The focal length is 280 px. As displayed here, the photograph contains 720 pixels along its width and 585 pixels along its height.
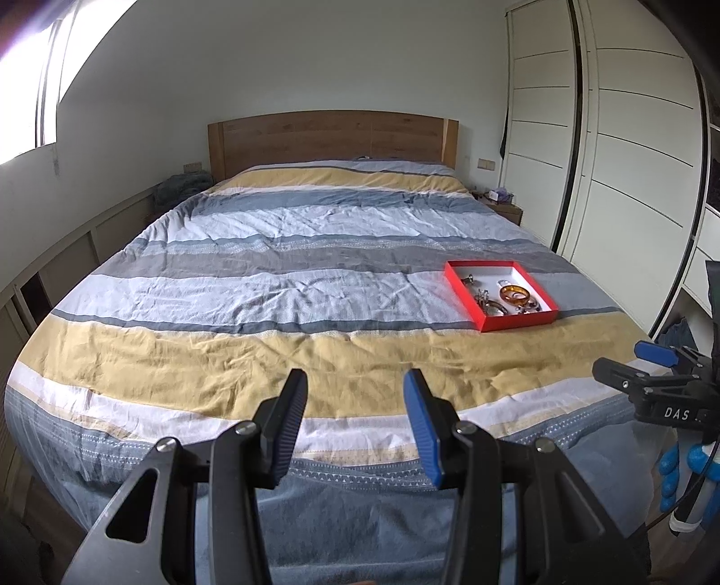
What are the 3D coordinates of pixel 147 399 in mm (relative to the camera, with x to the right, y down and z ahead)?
(-315, 146, 311)

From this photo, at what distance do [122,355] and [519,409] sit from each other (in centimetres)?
65.9

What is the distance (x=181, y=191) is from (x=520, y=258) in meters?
2.033

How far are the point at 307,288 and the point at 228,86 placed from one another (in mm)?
1943

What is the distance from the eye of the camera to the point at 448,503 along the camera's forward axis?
0.756 ft

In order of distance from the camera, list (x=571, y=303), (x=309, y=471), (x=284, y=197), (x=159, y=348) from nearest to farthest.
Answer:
1. (x=309, y=471)
2. (x=159, y=348)
3. (x=571, y=303)
4. (x=284, y=197)

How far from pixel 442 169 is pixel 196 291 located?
66.47 inches

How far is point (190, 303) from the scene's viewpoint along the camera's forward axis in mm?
510

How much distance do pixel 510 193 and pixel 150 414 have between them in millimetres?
2415

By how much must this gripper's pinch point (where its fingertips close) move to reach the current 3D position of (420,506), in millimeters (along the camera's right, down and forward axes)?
(68, 180, 99)

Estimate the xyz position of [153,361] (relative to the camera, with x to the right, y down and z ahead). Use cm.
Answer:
(-34.5, 9.8, 36.9)

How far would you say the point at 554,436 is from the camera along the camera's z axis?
272mm

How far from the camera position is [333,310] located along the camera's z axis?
0.510m

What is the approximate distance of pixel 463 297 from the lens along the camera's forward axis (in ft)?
1.756

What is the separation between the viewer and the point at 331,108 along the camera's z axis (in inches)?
63.50

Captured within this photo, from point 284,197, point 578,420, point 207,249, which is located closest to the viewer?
point 578,420

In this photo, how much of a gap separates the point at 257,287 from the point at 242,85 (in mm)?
1864

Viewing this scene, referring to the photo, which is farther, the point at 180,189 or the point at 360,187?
the point at 180,189

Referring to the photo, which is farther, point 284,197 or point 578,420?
point 284,197

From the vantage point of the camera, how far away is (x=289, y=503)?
0.205 m

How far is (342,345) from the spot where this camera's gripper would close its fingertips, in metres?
0.305

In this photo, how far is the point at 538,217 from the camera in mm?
1602

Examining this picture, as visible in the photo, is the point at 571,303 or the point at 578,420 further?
the point at 571,303

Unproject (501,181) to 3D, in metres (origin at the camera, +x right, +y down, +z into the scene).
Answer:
(1.252, -1.053, 1.983)

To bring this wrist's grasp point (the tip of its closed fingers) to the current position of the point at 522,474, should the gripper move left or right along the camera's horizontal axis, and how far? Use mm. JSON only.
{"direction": "right", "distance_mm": 50}

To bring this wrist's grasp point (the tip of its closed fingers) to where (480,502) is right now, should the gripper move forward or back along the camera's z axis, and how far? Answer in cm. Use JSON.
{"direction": "back", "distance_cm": 8.3}

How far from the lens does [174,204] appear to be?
60.63 inches
